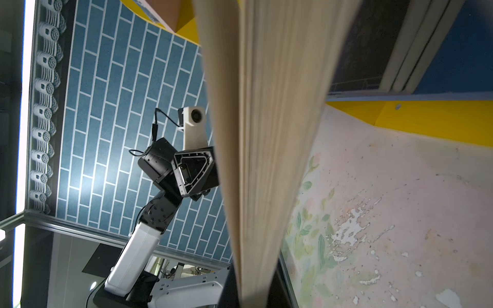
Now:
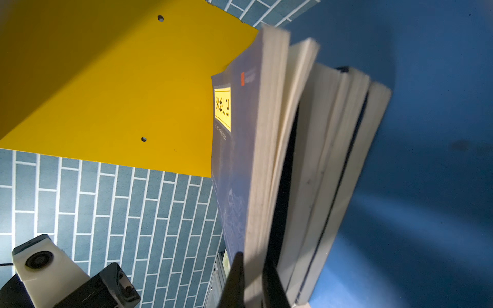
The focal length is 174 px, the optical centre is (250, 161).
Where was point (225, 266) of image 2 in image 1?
[275, 224]
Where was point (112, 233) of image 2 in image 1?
hidden
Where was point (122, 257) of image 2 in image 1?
hidden
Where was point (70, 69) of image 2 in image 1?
out of view
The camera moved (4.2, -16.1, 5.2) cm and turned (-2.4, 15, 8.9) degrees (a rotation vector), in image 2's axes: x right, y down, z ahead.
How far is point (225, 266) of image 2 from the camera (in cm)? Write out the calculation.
Same point in image 1: (275, 224)
Lens distortion: small, but non-square pixels can throw off triangulation
Estimated depth: about 62.3 cm
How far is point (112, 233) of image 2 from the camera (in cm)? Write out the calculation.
Same point in image 1: hidden, so can't triangulate
Estimated depth: about 54.4 cm
